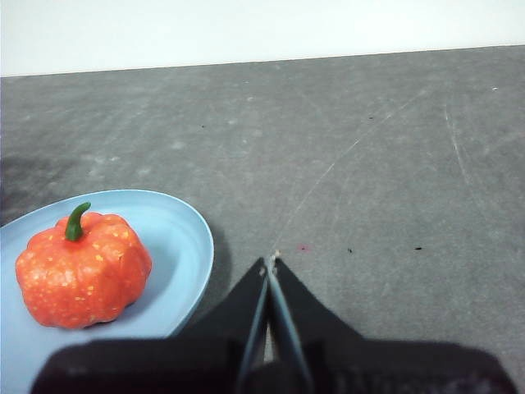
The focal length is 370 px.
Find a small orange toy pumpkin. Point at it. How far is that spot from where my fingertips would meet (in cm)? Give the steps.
Where the fingertips would meet: pixel (268, 267), depth ≈ 13.4 cm
Small orange toy pumpkin: pixel (83, 268), depth ≈ 22.3 cm
Forward = object depth - fingertip depth = 22.3 - 13.4 = 8.9 cm
Right of the fingertips ≈ -11.1 cm
Down from the fingertips ≈ 1.8 cm
Total distance = sqrt(forward^2 + right^2 + down^2) = sqrt(8.9^2 + (-11.1)^2 + 1.8^2) = 14.3 cm
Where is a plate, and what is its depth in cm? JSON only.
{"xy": [172, 230], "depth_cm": 31.8}
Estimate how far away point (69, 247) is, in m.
0.235
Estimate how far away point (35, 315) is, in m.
0.230
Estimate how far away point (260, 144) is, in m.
0.446
